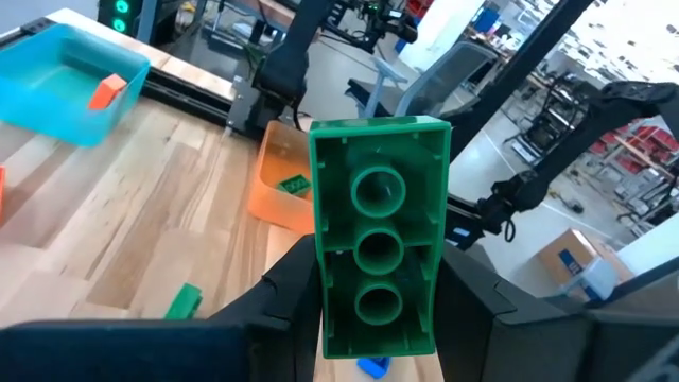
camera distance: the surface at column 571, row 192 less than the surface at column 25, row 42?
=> No
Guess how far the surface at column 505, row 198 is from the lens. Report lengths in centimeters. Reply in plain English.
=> Approximately 83.8 cm.
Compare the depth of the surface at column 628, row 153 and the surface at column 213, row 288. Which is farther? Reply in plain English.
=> The surface at column 628, row 153 lies farther out.
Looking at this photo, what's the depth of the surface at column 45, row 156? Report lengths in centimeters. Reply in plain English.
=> Estimated at 41.3 cm.
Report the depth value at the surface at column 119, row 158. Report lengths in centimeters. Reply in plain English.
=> Somewhere near 46.7 cm.
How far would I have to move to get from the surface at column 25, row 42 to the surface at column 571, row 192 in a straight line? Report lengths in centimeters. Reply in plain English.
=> My estimate is 601.3 cm.
